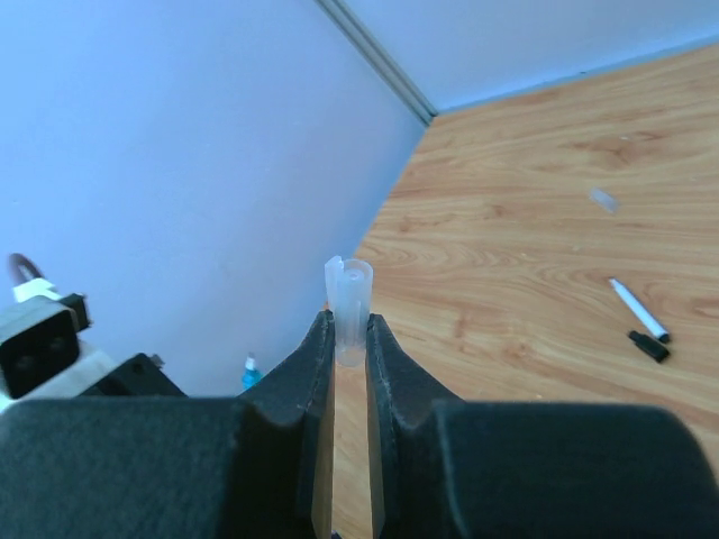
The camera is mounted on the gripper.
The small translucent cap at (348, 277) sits 13 cm from the camera.
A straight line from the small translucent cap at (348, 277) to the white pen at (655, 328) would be 37 cm long.
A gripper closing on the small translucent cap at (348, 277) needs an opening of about 1 cm.
